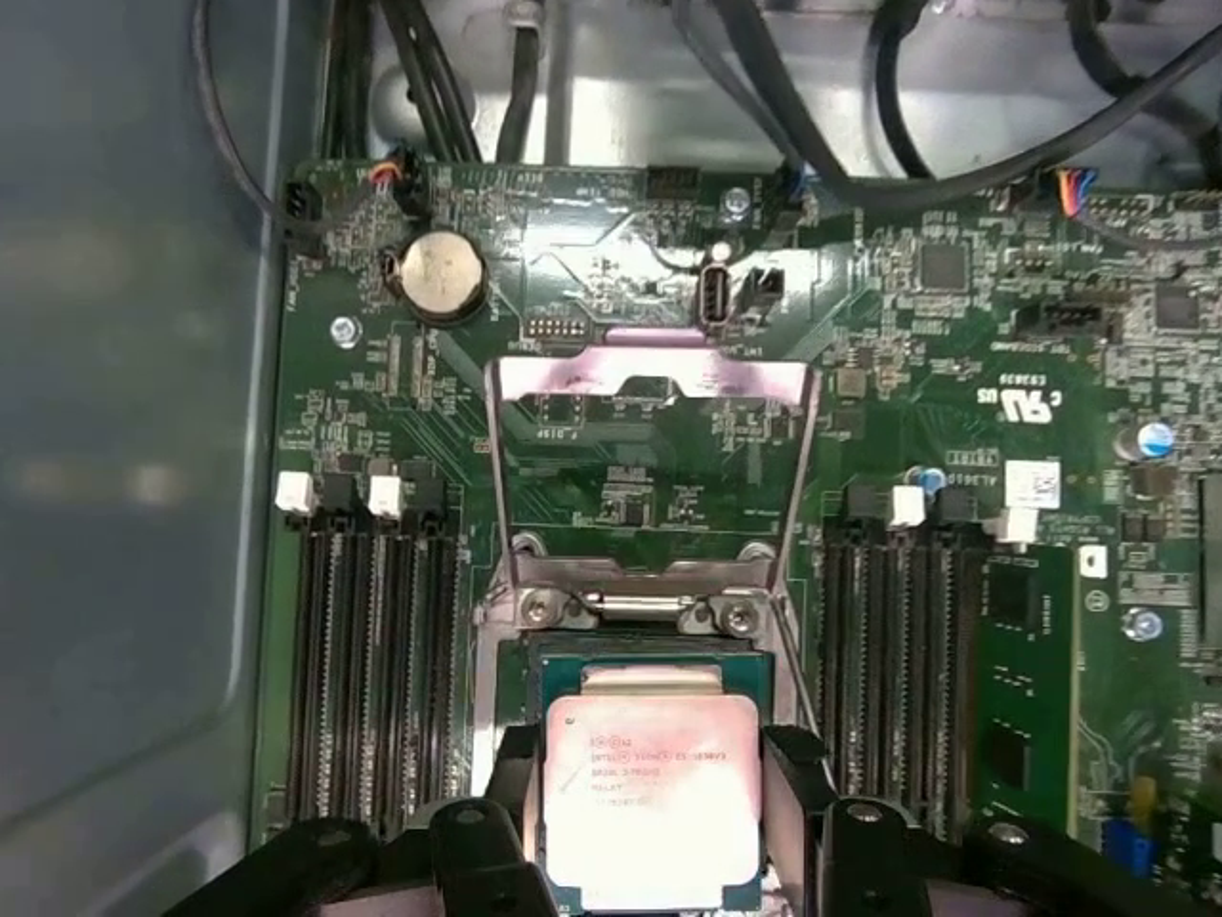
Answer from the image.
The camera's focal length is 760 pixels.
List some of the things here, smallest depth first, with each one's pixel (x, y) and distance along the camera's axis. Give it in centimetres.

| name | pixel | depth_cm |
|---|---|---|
| black cable | [747, 31] | 13.4 |
| black cable | [205, 77] | 14.7 |
| black RAM slot | [967, 562] | 17.5 |
| black RAM slot | [921, 744] | 17.6 |
| black RAM slot | [873, 738] | 17.6 |
| black RAM slot | [892, 679] | 17.7 |
| metal CPU socket bracket | [745, 597] | 17.7 |
| black RAM slot | [308, 667] | 17.9 |
| black RAM slot | [392, 688] | 17.9 |
| black RAM slot | [348, 597] | 17.9 |
| black RAM slot | [436, 631] | 17.9 |
| green motherboard | [982, 434] | 18.3 |
| black cable | [905, 155] | 19.2 |
| black cable | [436, 63] | 19.8 |
| black cable | [424, 98] | 19.8 |
| black cable | [510, 146] | 20.2 |
| black cable | [354, 134] | 20.3 |

